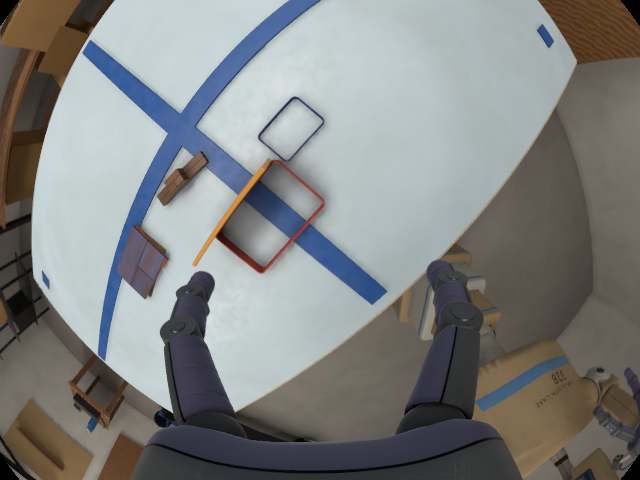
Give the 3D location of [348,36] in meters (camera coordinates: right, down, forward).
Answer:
(0.057, -0.404, 0.333)

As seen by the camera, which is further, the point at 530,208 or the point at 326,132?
the point at 530,208

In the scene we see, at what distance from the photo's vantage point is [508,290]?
1514 mm

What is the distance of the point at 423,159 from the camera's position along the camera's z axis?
0.420 meters

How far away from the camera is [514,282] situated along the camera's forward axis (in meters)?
1.490

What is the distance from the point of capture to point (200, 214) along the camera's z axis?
45.0 centimetres

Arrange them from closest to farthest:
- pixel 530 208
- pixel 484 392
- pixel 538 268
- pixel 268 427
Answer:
pixel 484 392 → pixel 530 208 → pixel 538 268 → pixel 268 427

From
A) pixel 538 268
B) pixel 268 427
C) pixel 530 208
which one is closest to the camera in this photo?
pixel 530 208

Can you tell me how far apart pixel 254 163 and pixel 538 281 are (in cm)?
255.0

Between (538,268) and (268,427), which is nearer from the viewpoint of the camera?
(538,268)

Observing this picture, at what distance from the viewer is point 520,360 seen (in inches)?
13.85

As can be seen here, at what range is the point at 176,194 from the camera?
1.410 ft

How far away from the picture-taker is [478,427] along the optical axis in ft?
0.093

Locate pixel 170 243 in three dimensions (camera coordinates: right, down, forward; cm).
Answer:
(-35.4, 0.8, 47.1)

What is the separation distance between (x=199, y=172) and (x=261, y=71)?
0.240 m

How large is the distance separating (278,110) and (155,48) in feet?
1.239

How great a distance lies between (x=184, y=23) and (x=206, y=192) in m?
0.426

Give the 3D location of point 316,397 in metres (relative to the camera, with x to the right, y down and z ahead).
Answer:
(-0.033, 1.501, 1.858)

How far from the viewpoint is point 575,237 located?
136.8 cm

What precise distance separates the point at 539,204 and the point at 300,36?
2.042 metres

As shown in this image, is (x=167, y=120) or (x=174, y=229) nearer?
(x=167, y=120)

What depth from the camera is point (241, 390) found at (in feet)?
2.134

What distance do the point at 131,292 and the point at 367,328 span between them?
1.461 meters
